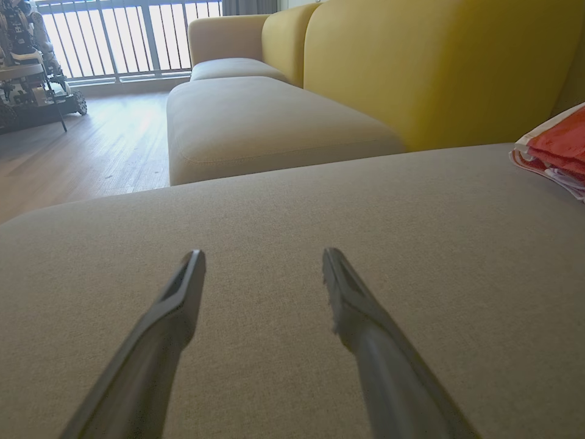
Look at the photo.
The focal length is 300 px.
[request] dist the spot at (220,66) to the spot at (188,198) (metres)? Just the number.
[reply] 1.977
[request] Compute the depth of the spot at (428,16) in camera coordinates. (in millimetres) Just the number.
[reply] 709
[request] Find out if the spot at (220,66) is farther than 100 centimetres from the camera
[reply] yep
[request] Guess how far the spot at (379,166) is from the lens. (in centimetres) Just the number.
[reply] 46.1
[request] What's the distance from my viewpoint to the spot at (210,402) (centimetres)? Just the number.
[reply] 16.8
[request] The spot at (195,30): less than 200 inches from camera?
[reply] yep
